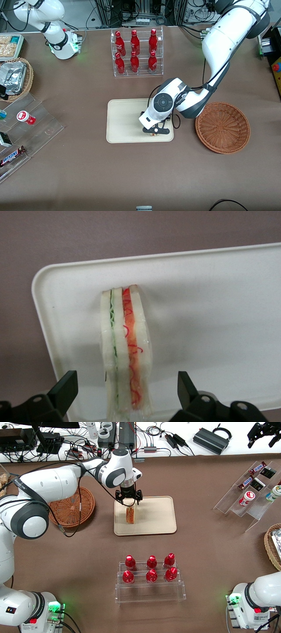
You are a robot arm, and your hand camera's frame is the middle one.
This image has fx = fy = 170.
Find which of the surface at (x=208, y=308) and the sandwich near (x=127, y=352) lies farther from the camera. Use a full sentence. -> Between the surface at (x=208, y=308) and the sandwich near (x=127, y=352), the greater distance from the camera belongs to the surface at (x=208, y=308).
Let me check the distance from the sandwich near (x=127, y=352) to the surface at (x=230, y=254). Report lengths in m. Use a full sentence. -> Taking depth into account, the sandwich near (x=127, y=352) and the surface at (x=230, y=254) are 0.181 meters apart.
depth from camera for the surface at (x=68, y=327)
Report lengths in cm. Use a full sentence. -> Looking through the camera, the surface at (x=68, y=327) is about 23.2 centimeters away.
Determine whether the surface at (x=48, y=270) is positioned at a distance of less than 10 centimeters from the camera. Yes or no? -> no
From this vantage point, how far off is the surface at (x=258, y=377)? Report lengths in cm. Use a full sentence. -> The camera is separated from the surface at (x=258, y=377) by 28.3 centimeters.
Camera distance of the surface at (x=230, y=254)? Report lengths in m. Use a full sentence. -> From the viewpoint of this photo, the surface at (x=230, y=254) is 0.220 meters away.
